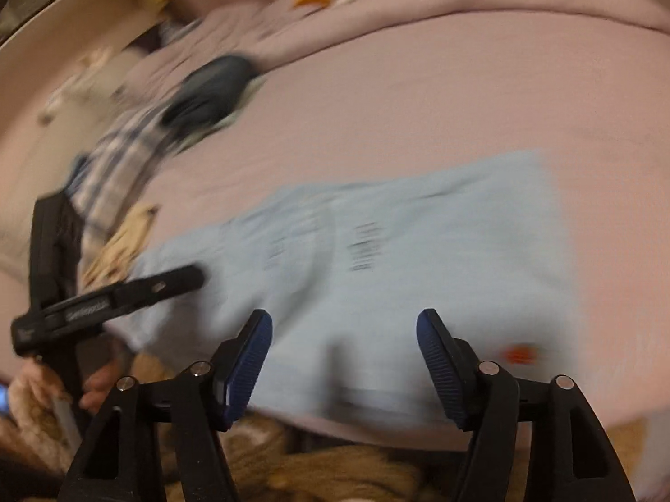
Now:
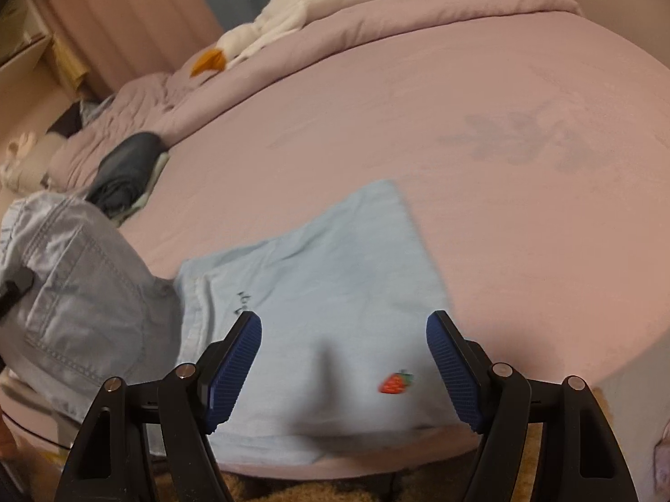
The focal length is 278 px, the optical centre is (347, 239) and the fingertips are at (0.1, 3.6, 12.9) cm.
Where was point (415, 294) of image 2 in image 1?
[555, 270]
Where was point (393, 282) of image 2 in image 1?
[535, 251]
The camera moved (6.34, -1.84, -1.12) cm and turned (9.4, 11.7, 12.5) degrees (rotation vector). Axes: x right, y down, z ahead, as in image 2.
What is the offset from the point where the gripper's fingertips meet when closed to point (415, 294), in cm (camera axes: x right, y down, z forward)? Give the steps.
In image 1: (555, 270)
Lens distortion: too large to triangulate
Estimated depth: about 17.6 cm
Right of the camera: about 4.5 cm
Down from the camera: about 3.6 cm
Offset = (right, down, depth) - fingertips = (4.5, 3.6, 17.6) - (0.1, 3.6, 12.9) = (4.4, 0.0, 4.7) cm
Would closing now pinch that exact spot? no
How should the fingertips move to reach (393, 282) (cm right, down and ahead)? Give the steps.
In image 1: (535, 251)
Lens distortion: too large to triangulate
Estimated depth: about 18.8 cm
Right of the camera = (x - centre x) * depth / focal length = (393 - 347) * 18.8 / 278 = 3.1 cm
Down from the camera = (y - centre y) * depth / focal length = (282 - 239) * 18.8 / 278 = 2.9 cm
Offset = (right, down, depth) - fingertips = (3.1, 2.9, 18.8) - (0.1, 3.6, 12.9) = (3.0, -0.7, 5.9) cm
Would closing now pinch that exact spot? no
